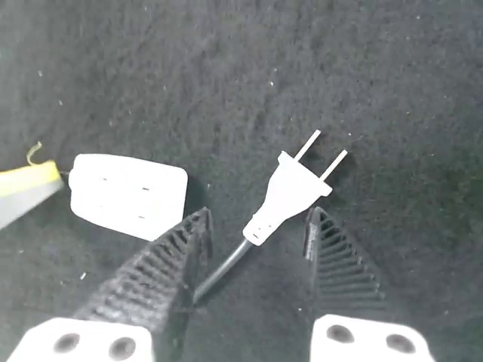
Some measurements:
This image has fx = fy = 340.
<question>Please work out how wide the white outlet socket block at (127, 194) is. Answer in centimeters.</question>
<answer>3.2 cm</answer>
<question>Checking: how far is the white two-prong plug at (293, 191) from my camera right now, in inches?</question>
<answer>5.5 in</answer>
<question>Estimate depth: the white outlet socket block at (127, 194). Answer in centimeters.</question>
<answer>14.4 cm</answer>
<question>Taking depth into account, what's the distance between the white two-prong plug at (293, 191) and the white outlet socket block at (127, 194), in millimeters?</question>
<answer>69 mm</answer>
